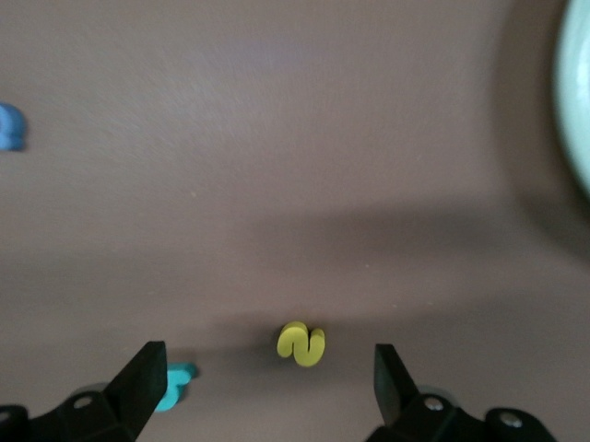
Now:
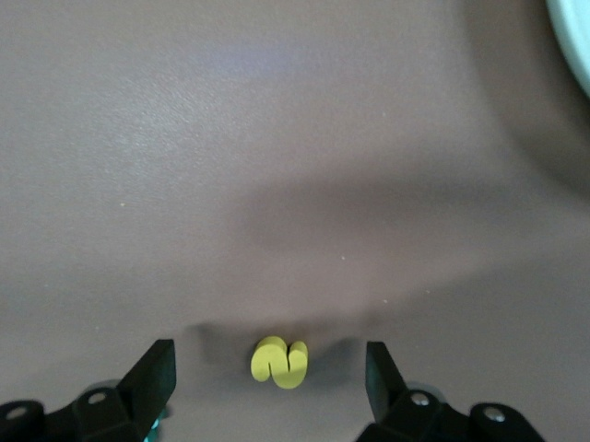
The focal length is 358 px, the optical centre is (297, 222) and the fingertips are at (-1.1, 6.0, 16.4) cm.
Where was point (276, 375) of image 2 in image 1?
[297, 353]
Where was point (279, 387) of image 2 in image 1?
[298, 364]
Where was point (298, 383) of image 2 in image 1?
[314, 363]
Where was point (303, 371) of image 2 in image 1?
[320, 353]
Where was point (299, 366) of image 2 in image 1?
[317, 349]
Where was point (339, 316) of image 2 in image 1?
[355, 311]
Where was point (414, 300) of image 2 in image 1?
[419, 309]
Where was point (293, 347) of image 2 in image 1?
[314, 332]
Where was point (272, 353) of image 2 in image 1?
[296, 335]
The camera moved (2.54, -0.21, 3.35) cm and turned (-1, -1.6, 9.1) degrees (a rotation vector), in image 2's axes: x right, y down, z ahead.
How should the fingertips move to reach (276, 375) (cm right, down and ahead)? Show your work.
In image 1: (297, 353)
Lens distortion: small
Corrected for the turn = (297, 353) rotated by (1, 1.6, -9.1) degrees = (327, 344)
Parallax in x = 327 - 276 = 51 px
Pixels from centre = 327 - 297 = 30 px
Depth = (focal length × move right - pixels from centre × move ahead) / parallax = (358 × 2.54 - 30 × 3.35) / 51 = (909.32 - 100.5) / 51 = 808.82 / 51 = 15.9 cm
Right of the camera = (x - centre x) × depth / focal length = (276 - 297) × 15.9 / 358 = -0.9 cm
Down from the camera = (y - centre y) × depth / focal length = (375 - 222) × 15.9 / 358 = 6.8 cm
Offset = (right, down, depth) - fingertips = (-0.9, 6.8, 15.9) - (-1.1, 6.0, 16.4) = (0.2, 0.8, -0.5) cm
If I closed now, would that point be between the fingertips? yes
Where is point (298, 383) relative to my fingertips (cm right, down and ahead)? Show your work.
In image 1: (314, 363)
Lens distortion: small
Corrected for the turn = (314, 363) rotated by (1, 1.6, -9.1) degrees = (345, 351)
Parallax in x = 345 - 298 = 47 px
Pixels from centre = 345 - 297 = 48 px
Depth = (focal length × move right - pixels from centre × move ahead) / parallax = (358 × 2.54 - 48 × 3.35) / 47 = (909.32 - 160.8) / 47 = 748.52 / 47 = 15.9 cm
Right of the camera = (x - centre x) × depth / focal length = (298 - 297) × 15.9 / 358 = 0.0 cm
Down from the camera = (y - centre y) × depth / focal length = (383 - 222) × 15.9 / 358 = 7.2 cm
Offset = (right, down, depth) - fingertips = (0.0, 7.2, 15.9) - (-1.1, 6.0, 16.4) = (1.1, 1.2, -0.5) cm
If I closed now, would that point be between the fingertips? maybe
